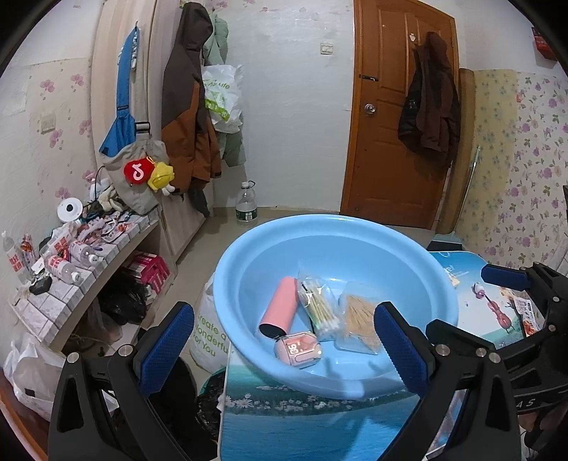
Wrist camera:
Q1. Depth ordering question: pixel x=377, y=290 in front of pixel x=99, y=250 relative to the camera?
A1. Yes

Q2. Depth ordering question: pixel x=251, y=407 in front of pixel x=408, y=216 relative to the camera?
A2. Yes

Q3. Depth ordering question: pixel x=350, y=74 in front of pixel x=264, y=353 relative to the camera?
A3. No

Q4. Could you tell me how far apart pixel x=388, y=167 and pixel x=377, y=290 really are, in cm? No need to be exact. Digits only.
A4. 146

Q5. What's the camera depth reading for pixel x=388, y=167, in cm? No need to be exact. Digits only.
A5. 144

